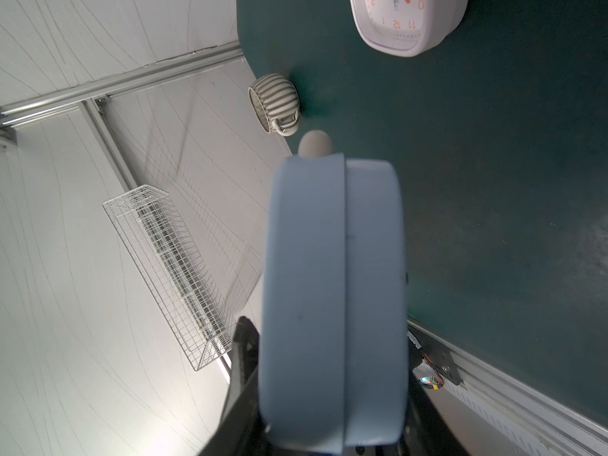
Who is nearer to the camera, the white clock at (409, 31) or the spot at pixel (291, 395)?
spot at pixel (291, 395)
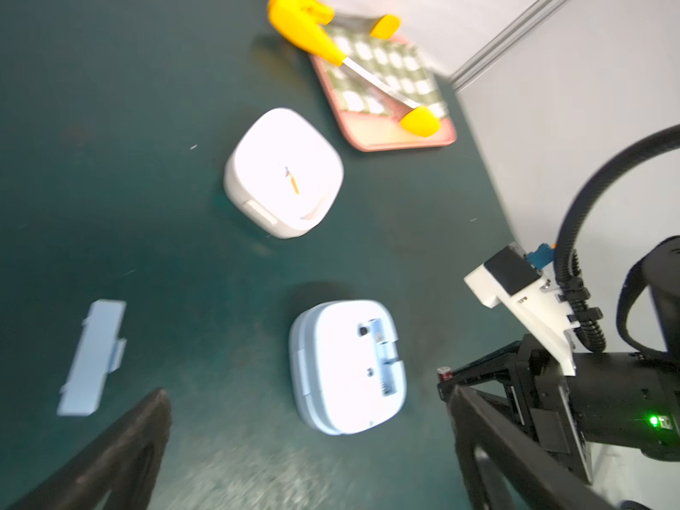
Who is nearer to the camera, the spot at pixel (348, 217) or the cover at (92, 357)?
cover at (92, 357)
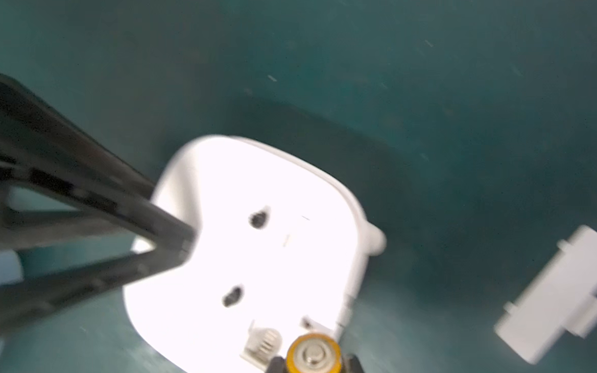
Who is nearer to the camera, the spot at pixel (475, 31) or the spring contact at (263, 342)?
spring contact at (263, 342)
